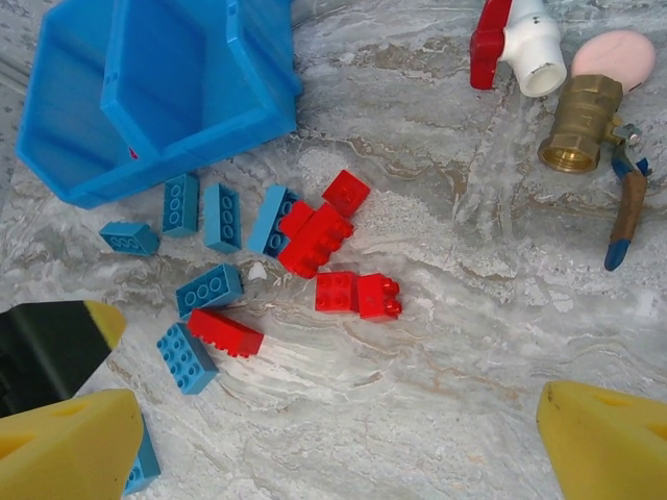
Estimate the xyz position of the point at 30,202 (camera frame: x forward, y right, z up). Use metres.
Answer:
(0.622, -0.470, 0.074)

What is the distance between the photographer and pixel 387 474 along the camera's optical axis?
290mm

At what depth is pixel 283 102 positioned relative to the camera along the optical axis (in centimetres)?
38.1

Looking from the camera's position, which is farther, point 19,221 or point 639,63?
point 19,221

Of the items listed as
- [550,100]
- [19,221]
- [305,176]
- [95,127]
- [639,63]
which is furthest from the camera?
[19,221]

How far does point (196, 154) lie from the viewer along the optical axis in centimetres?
41.2

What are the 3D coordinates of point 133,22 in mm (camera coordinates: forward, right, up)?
(418, -209, 237)

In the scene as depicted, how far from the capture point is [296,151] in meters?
0.409

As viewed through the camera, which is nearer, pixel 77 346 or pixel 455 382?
pixel 77 346

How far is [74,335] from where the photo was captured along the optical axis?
0.235 meters

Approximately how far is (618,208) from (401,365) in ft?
0.604

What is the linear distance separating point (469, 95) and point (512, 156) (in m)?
0.070

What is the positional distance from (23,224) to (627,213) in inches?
29.55

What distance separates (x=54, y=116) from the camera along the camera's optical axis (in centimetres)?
48.0

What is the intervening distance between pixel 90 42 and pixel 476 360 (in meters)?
0.602

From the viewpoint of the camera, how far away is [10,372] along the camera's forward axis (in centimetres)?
21.5

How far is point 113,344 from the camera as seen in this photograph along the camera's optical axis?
25.1 cm

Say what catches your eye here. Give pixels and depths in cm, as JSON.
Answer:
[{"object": "brass valve", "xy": [581, 124], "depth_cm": 26.3}, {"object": "red-and-white fitting", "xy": [511, 43], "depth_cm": 29.8}]
